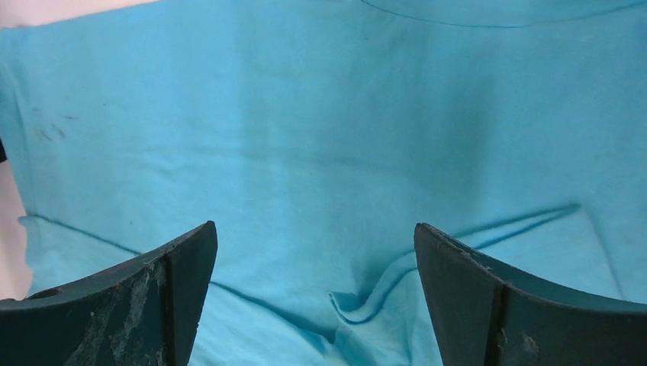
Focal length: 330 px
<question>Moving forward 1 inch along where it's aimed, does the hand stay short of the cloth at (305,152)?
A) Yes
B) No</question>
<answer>A) Yes</answer>
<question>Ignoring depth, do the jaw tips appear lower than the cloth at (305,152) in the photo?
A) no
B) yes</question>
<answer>B) yes</answer>
